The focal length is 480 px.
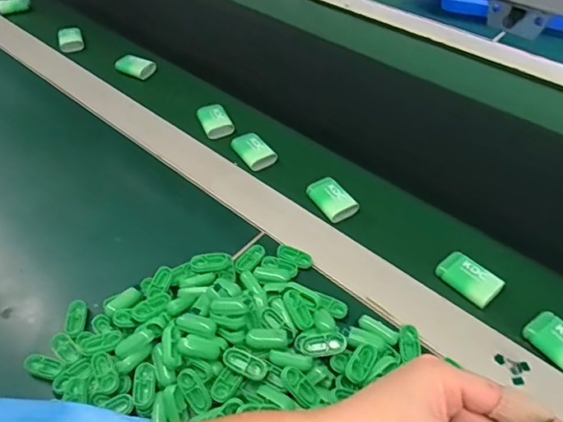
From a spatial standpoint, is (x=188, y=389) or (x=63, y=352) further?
(x=63, y=352)

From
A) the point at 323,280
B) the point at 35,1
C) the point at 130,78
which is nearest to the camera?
the point at 323,280

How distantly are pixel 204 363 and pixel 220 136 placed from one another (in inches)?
11.83

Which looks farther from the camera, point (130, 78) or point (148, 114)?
point (130, 78)

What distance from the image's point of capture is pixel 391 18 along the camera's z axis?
31.45 inches

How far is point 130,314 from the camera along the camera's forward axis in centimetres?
39.1

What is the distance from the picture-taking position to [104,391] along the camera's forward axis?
0.35 metres

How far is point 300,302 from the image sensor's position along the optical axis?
0.40 metres

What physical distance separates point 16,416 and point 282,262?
0.795 ft

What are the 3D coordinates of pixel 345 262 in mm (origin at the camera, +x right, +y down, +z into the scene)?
(106, 85, 798)

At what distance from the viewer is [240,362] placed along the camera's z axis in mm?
366

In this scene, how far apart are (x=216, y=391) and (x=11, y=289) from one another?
0.746 ft

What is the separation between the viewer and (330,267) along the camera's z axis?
78.5cm

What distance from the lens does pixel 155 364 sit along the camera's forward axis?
36.1 cm

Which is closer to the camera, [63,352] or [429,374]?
[429,374]

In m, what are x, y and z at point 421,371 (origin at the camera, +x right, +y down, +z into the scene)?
(0.079, 0.090, 0.270)

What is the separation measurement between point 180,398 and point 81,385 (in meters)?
0.08

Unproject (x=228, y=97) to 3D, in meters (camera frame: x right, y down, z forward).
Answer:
(-0.073, -0.155, 0.649)

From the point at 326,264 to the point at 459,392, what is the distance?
51.7 centimetres

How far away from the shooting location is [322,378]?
1.158ft

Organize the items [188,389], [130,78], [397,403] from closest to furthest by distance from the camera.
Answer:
[397,403] → [188,389] → [130,78]

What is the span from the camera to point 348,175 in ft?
2.00

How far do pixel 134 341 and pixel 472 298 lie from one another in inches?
11.33
